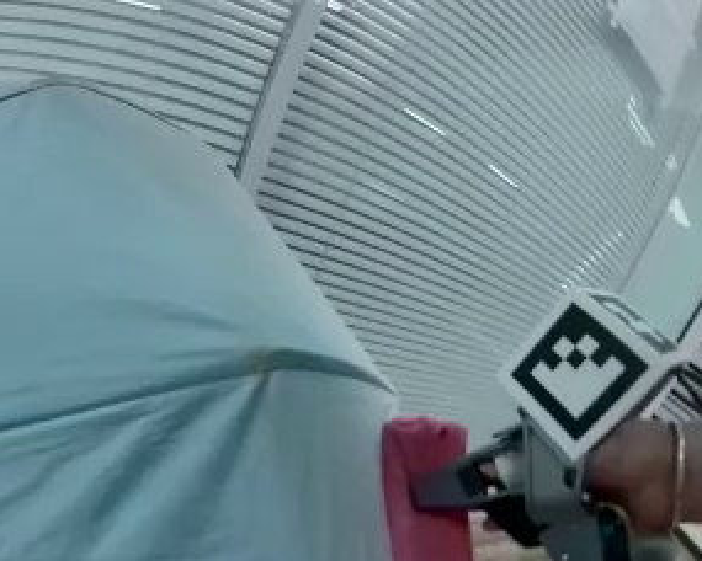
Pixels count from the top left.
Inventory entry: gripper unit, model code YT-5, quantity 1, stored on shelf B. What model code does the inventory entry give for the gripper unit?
YT-5
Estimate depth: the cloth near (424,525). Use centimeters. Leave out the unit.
22.1
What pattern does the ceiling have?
parallel slats or stripes
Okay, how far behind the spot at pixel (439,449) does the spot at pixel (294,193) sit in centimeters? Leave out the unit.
37.8
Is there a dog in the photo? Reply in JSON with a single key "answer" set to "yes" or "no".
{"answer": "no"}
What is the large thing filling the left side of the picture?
light blue fabric
